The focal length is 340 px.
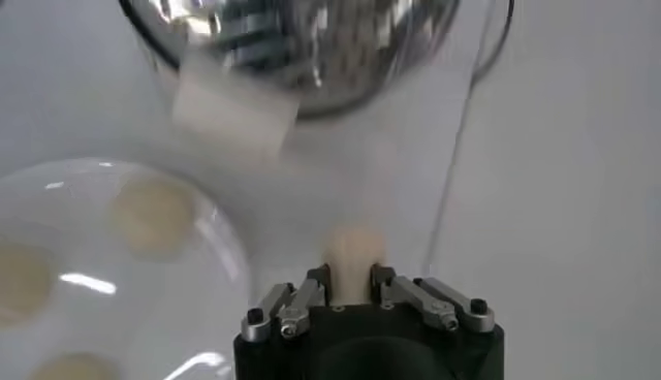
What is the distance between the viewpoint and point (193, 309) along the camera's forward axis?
1.389 feet

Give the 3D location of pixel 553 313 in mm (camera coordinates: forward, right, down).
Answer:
(671, 432, 236)

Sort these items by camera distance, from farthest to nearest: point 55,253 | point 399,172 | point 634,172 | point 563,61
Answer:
point 634,172 > point 563,61 > point 399,172 > point 55,253

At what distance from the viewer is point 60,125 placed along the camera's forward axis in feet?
1.24

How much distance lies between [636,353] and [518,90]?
667mm

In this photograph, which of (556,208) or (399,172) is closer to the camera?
(399,172)

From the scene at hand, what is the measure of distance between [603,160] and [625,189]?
0.10 m

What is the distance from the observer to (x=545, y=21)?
646 millimetres

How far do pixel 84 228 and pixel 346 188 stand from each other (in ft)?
1.08

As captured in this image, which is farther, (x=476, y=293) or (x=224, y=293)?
(x=476, y=293)

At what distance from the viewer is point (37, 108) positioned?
371 mm

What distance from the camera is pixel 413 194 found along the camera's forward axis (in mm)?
552

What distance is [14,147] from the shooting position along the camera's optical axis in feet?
1.19

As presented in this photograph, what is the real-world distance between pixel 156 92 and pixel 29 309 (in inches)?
10.80

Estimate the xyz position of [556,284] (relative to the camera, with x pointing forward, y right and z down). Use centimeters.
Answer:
(67.7, 44.2, 18.0)

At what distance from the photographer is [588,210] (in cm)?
71.6

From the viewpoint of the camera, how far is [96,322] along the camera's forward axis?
0.38m
